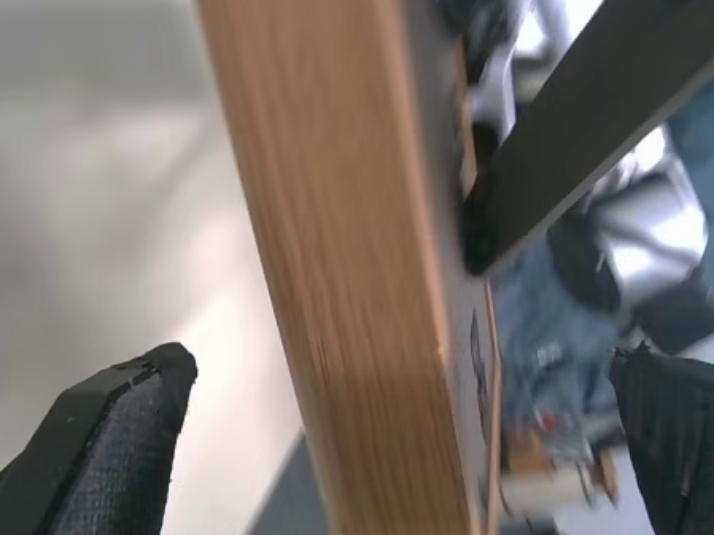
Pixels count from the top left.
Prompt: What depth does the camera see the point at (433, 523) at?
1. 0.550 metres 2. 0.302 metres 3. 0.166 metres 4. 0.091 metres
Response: 4

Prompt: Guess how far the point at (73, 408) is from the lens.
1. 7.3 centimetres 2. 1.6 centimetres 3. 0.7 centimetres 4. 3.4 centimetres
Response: 1

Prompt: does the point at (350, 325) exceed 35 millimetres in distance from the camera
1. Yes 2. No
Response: 1

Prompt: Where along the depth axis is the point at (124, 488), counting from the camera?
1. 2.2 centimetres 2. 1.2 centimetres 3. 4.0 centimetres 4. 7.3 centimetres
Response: 4

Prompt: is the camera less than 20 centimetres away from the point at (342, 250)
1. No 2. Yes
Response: 2

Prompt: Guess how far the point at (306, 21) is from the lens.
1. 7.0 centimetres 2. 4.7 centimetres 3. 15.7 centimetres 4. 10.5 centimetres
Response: 1

